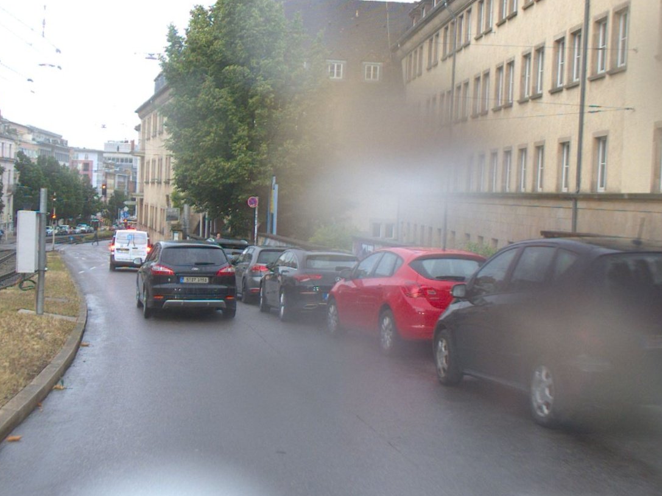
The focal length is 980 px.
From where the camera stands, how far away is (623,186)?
31465 mm

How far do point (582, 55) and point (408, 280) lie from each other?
24.5m

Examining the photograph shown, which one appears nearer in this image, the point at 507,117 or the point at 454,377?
the point at 454,377

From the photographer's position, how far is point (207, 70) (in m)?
50.8

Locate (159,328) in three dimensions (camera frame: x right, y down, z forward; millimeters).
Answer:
(-3004, 1346, 17075)

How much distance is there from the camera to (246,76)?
4617cm

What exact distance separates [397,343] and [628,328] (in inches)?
211

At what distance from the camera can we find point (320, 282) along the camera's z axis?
18416 mm

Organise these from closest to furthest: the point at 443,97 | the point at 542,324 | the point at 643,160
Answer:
1. the point at 542,324
2. the point at 643,160
3. the point at 443,97

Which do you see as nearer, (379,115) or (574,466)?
(574,466)

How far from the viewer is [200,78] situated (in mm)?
51648

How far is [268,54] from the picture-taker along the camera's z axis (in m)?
50.5

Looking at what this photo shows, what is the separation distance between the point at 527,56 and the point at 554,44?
422 cm

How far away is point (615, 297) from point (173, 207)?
62.4m

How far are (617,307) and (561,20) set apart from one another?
32.0m

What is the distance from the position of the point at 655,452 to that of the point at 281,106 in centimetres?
4355

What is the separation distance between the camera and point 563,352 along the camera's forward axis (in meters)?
8.20

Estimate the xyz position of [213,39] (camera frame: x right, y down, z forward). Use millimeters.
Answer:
(-5814, -9817, 48342)

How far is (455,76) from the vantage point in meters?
56.1

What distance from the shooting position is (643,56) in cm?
3036

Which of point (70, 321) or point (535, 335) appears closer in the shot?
point (535, 335)

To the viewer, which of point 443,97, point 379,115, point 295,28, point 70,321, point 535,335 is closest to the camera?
point 535,335

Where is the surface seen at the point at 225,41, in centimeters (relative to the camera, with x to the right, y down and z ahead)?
(-567, -1057, 5235)
